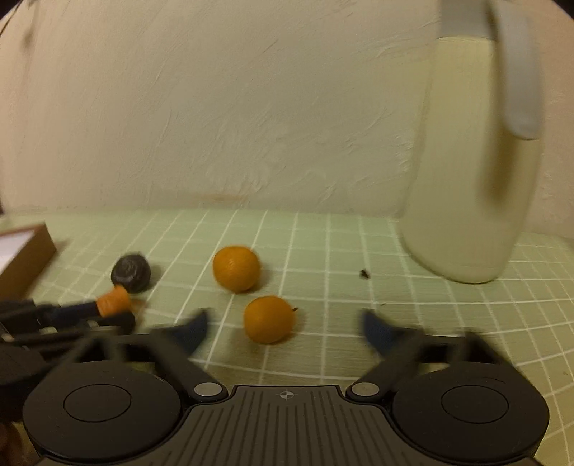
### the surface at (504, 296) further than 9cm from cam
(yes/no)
Yes.

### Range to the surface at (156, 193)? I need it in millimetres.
376mm.

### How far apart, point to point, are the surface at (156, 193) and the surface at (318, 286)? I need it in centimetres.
29.7cm.

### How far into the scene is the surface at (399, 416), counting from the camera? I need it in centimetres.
4.6cm.

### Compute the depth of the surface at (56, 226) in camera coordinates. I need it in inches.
13.4in.

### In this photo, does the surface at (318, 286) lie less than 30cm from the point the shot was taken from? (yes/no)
Yes.

